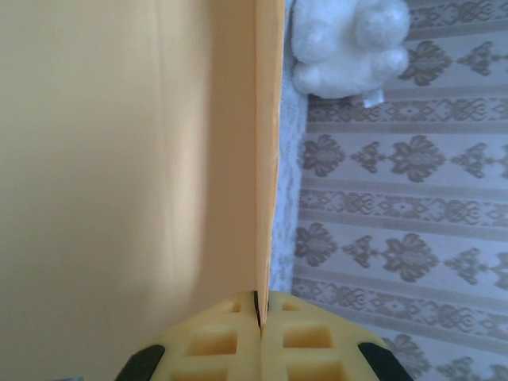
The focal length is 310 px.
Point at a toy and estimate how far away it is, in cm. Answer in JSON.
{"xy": [346, 41], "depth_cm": 33.8}
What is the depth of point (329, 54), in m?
0.334
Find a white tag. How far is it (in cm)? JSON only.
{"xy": [373, 98], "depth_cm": 41.6}
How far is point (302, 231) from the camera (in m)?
0.498
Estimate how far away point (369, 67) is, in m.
0.362
